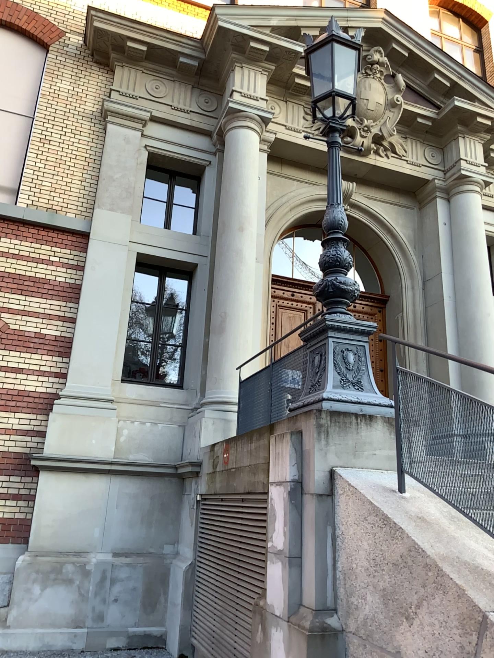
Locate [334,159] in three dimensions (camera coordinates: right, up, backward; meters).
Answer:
(0.77, 1.43, -4.78)

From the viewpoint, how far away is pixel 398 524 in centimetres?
289

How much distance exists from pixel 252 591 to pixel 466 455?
2.39 m

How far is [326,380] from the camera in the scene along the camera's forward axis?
13.4 feet

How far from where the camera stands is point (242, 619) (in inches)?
177

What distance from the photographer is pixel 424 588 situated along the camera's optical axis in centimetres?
258

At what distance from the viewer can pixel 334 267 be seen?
4496 millimetres

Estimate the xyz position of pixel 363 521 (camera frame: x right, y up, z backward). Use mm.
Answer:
(688, -1179, -3215)

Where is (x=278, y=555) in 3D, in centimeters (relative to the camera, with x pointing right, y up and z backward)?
(21, -151, -353)

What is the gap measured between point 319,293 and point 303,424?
3.98 ft

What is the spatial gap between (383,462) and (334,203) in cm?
226

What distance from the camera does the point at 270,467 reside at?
12.8ft

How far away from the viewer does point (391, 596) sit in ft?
9.32

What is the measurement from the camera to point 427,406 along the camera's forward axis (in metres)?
3.28

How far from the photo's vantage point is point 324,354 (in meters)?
4.18
